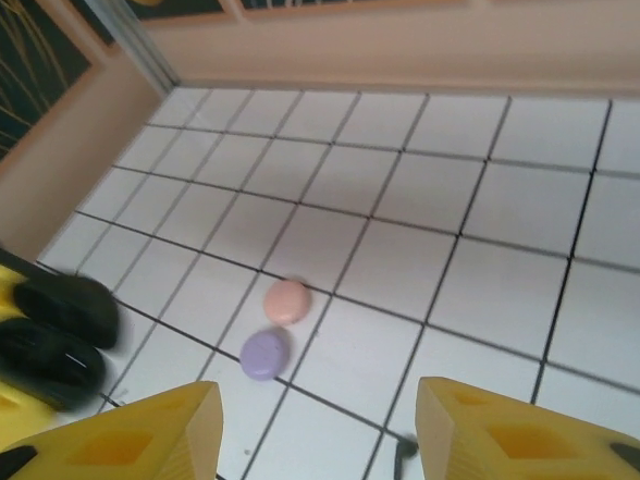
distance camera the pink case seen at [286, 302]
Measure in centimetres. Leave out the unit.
44.1
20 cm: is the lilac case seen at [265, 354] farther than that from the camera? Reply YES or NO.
YES
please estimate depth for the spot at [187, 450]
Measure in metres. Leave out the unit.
0.071
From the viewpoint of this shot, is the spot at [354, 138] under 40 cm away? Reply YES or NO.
NO
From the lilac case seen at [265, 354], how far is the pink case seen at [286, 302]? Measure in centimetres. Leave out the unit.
5.7
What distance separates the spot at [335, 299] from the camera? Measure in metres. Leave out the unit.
0.444
